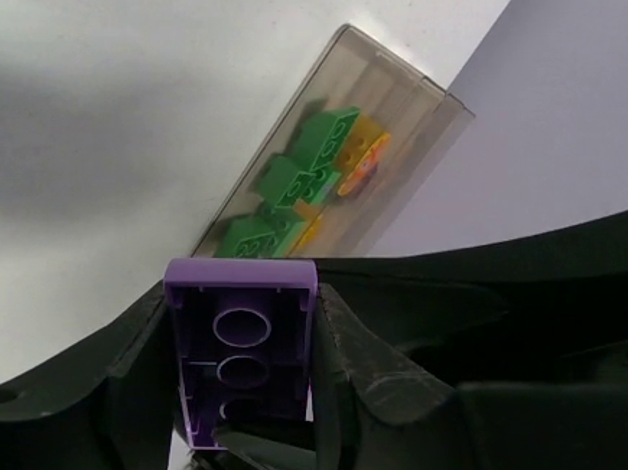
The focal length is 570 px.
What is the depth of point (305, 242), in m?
0.50
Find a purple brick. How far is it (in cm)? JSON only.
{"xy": [240, 310], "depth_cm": 12.4}
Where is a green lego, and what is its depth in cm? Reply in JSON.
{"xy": [250, 238], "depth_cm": 40.6}
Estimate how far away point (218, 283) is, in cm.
11.9
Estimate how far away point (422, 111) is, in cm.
58.2
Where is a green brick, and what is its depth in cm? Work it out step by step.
Position in the image: (324, 131)
Opposite edges: (304, 168), (335, 110)
Size in pixels = sqrt((335 - 304)^2 + (168 - 110)^2) = 66 px
Physical size ≈ 4.5 cm
Distance = focal length * physical size / size in pixels = 570 * 4.5 / 66 = 38.9 cm
